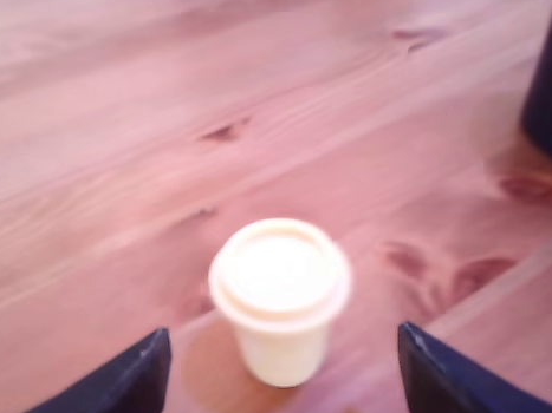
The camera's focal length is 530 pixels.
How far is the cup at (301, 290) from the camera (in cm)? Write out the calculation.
Physical size ~ 3.4 cm
Endpoints: (233, 325), (349, 266)
Size in the image = sqrt((349 - 233)**2 + (325 - 266)**2) = 130 px
Depth = focal length * physical size / size in the image = 530 * 3.4 / 130 = 13.9 cm
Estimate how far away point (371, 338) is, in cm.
17.1
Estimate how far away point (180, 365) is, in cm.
16.7
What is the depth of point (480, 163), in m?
0.234
